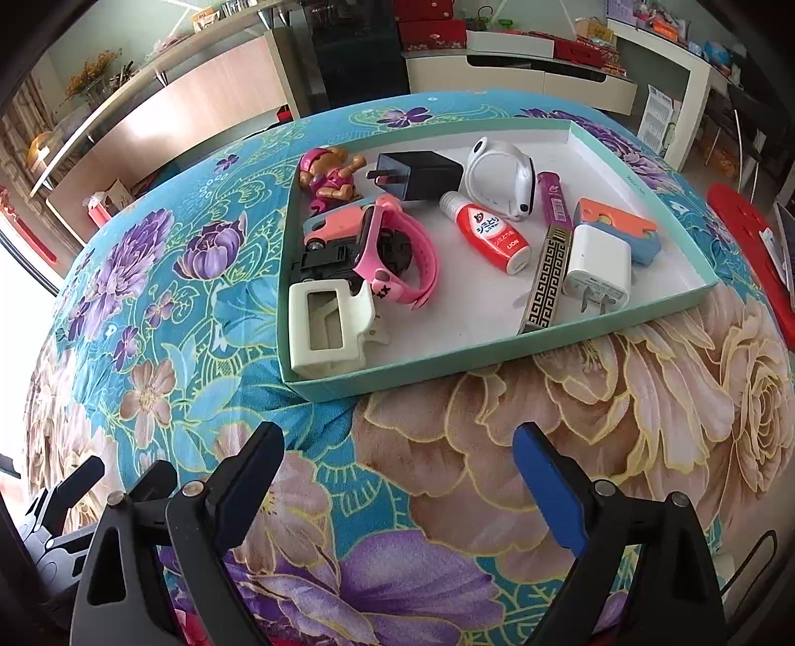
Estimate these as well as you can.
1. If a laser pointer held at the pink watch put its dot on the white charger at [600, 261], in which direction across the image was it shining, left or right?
Right.
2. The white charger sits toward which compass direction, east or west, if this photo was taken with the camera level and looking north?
East.
